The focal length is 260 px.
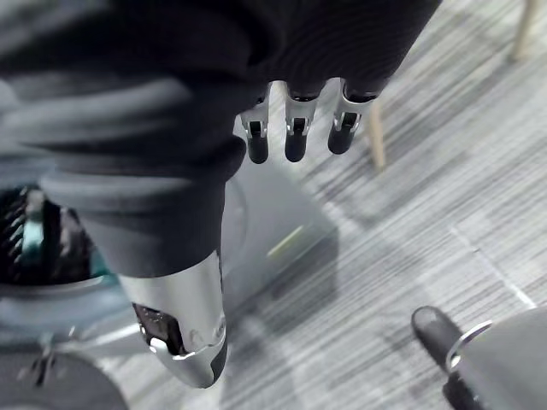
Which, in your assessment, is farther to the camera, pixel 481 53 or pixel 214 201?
pixel 481 53

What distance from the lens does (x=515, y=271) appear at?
1.509 feet

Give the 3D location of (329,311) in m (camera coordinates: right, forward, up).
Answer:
(0.145, 0.593, -0.224)

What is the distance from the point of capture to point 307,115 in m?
0.148

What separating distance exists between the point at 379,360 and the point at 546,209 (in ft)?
1.386

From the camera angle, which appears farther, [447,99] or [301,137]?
[447,99]

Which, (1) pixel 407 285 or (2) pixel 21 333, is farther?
(1) pixel 407 285

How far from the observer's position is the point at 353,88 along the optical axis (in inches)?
3.52

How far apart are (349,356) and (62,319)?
0.524 m

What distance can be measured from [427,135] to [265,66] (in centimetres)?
68.9

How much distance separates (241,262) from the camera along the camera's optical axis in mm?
499

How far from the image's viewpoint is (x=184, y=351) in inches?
2.65

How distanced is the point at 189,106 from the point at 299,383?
26.34 inches

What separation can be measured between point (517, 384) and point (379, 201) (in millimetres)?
517

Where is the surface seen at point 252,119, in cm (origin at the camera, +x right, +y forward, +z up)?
(-0.8, 14.3, 5.3)

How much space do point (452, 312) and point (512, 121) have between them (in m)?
0.416

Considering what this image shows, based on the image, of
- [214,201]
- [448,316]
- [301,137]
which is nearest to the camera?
[214,201]

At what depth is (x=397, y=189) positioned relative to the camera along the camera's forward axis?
0.604 meters

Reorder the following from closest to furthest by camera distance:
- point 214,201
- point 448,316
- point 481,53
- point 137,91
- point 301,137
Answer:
point 137,91 < point 214,201 < point 301,137 < point 448,316 < point 481,53

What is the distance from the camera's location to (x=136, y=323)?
454 mm

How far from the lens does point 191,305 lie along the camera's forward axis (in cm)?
6.7

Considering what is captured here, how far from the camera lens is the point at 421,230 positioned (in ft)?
1.816

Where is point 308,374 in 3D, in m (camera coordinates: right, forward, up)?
(0.093, 0.572, -0.356)
